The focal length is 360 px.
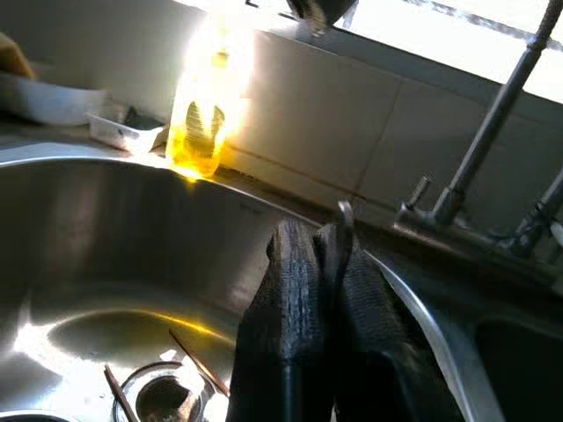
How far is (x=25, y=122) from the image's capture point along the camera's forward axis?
0.440m

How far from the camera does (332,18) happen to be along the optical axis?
0.701 feet

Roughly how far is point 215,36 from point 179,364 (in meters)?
0.425

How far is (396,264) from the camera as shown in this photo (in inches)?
16.37

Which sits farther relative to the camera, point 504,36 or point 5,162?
point 504,36

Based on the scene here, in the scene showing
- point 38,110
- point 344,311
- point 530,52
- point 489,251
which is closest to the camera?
point 344,311

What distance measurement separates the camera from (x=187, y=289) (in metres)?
0.500

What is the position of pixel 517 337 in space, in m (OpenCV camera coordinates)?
(0.255, 0.142, 0.386)

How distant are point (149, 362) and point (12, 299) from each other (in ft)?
0.553

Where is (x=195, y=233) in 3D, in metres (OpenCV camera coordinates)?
(-0.117, 0.036, 0.478)

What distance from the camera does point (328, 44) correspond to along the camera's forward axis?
0.484 meters

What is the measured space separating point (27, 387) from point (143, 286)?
0.160 metres

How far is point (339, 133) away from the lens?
0.466 meters

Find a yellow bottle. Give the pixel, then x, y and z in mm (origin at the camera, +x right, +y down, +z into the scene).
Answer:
(199, 123), at (-101, -100, 430)

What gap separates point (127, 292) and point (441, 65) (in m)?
0.513

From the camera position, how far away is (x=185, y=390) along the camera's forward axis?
42.1 centimetres

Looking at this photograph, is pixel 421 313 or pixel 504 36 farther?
pixel 504 36

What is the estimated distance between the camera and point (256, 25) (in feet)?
1.491
